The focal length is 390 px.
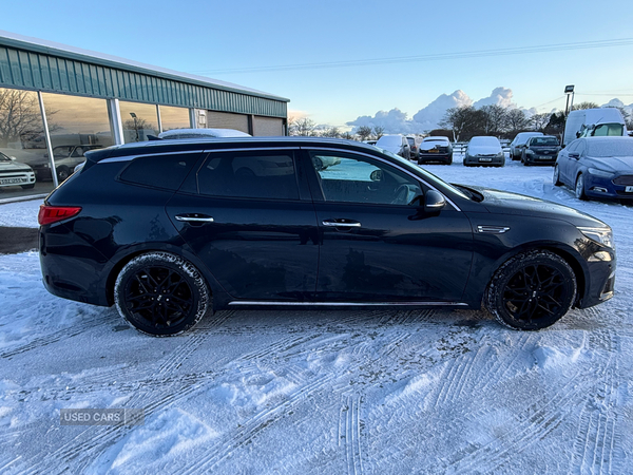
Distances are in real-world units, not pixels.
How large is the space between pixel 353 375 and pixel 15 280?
165 inches

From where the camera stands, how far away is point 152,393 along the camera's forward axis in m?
2.51

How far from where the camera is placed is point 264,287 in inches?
124

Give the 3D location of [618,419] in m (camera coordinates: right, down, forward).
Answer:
(1.75, 1.06, 2.24)

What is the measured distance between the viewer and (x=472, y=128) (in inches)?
2261

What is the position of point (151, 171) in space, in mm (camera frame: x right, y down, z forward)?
(-1364, -545, 3189)

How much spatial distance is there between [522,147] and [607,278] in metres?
21.0

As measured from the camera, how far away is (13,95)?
10.6m

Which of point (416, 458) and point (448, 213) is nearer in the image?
point (416, 458)

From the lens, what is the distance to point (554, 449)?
2.05 meters

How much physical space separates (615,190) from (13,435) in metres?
10.3

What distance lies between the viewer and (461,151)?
31.0 meters

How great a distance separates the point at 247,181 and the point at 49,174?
459 inches

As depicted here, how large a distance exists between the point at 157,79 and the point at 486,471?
17220 mm

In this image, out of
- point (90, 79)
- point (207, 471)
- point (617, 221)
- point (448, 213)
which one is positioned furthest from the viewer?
point (90, 79)

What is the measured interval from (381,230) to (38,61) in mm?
12435

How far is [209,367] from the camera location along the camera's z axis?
2.79m

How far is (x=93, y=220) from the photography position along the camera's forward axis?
3086 millimetres

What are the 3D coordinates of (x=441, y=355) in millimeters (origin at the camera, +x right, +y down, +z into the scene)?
(948, 892, 2926)

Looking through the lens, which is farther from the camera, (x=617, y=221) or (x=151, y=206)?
(x=617, y=221)

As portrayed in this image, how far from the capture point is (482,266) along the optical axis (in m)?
3.10

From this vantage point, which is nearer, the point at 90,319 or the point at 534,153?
the point at 90,319

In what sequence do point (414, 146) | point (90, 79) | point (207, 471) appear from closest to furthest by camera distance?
point (207, 471), point (90, 79), point (414, 146)
